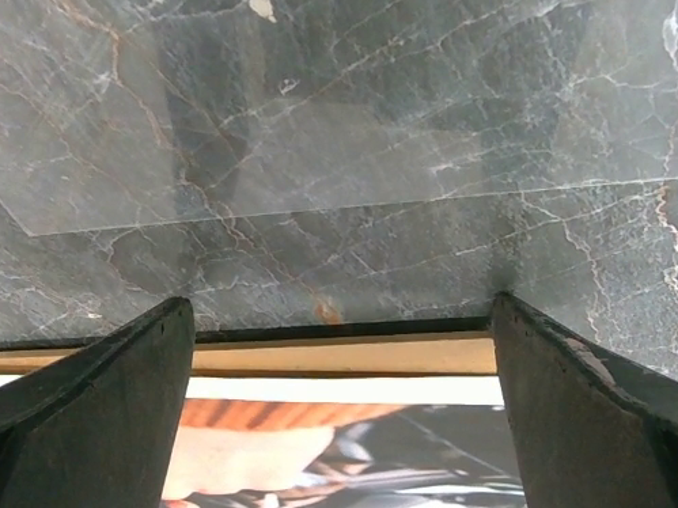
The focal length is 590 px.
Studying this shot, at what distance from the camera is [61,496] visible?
81mm

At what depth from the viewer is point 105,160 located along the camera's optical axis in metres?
0.118

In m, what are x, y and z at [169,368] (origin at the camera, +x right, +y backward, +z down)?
(-0.036, -0.127, 0.024)

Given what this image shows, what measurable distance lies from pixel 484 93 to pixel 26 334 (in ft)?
0.483

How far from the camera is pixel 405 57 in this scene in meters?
0.096

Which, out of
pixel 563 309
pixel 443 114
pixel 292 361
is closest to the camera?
pixel 443 114

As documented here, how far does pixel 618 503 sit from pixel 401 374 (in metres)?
0.094

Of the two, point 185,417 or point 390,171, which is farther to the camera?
point 185,417

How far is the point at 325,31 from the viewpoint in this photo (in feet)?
0.304

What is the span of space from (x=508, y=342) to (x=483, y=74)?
0.063 metres

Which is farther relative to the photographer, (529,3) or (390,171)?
(390,171)

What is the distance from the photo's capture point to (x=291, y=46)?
95 mm

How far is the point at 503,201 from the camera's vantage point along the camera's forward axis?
0.393 feet

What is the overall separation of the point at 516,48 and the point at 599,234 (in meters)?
0.052

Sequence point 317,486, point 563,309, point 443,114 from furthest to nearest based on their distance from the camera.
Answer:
point 317,486, point 563,309, point 443,114

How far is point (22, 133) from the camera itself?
11.3 centimetres

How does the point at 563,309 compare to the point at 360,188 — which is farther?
the point at 563,309

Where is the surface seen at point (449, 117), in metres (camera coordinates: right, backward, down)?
(0.020, -0.104, -0.025)

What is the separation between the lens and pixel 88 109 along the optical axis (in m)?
0.108

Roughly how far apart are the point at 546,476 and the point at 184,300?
86mm

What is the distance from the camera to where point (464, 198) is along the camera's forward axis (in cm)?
12.0

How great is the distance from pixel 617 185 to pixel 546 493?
0.060 metres

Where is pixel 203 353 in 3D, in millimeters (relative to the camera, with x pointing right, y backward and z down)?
(-38, -168, 28)
